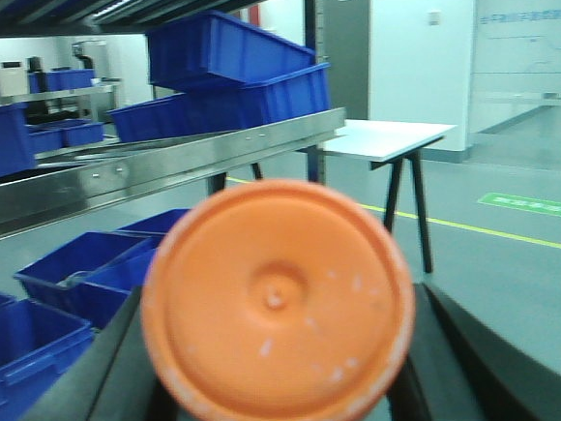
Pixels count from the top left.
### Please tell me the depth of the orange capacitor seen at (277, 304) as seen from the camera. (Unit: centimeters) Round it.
9 cm

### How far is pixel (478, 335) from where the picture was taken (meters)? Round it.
0.09 m

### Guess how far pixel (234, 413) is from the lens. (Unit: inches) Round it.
3 in

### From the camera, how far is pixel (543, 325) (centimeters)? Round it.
247 cm

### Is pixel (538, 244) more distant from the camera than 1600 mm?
Yes

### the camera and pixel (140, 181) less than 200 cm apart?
Yes

